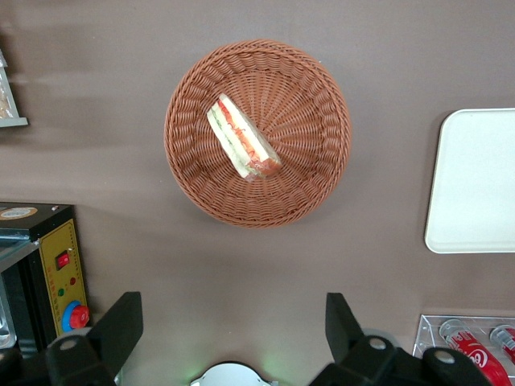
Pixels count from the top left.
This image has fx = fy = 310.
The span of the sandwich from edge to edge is six centimetres.
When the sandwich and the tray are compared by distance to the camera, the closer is the sandwich.
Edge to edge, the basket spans twenty-nine centimetres.
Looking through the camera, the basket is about fifty-three centimetres away.
